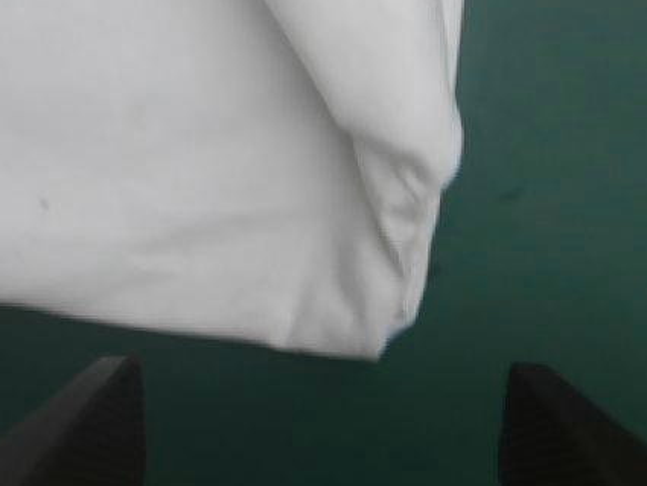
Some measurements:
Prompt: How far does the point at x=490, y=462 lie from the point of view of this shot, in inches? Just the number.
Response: 9.7

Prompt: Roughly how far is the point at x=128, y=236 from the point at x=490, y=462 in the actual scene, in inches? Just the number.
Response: 5.3

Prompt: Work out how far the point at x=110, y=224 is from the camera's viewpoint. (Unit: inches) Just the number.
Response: 8.7

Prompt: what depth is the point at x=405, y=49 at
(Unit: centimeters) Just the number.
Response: 18.3

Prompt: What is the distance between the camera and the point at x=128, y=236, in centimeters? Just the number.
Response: 22.2

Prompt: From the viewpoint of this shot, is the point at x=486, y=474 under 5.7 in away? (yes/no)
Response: no

